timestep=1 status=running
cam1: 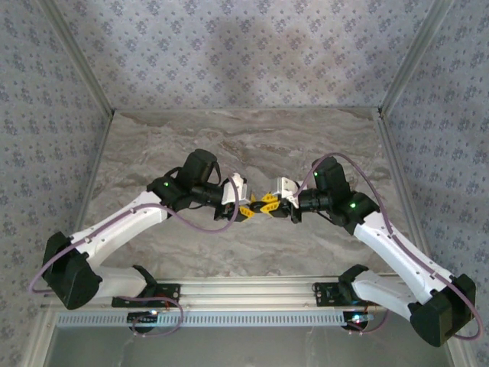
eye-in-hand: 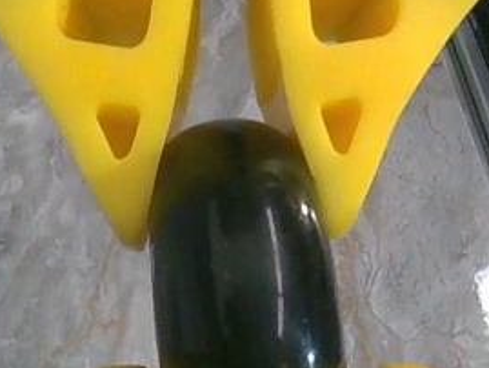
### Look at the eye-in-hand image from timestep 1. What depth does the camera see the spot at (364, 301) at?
33.9 centimetres.

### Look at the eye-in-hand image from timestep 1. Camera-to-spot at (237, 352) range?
7.0 centimetres.

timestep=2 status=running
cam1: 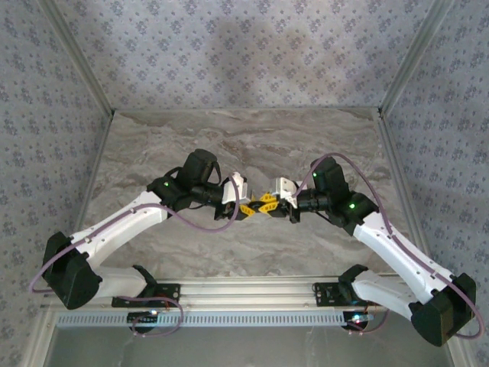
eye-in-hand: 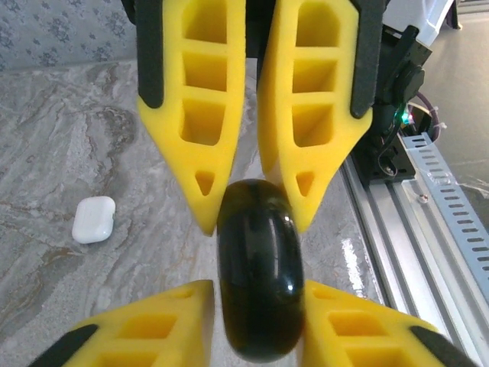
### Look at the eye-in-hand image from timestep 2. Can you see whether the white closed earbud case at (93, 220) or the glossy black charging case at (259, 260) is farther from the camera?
The white closed earbud case.

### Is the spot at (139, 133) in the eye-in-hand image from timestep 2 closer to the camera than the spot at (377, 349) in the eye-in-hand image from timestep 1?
No.

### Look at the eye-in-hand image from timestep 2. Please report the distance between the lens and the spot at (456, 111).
44.8 centimetres.

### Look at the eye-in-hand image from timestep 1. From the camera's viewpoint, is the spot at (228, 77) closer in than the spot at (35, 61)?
No.

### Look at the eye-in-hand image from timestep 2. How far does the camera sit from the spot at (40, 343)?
29.3 centimetres.

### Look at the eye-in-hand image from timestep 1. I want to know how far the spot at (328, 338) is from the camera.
7.3 centimetres.

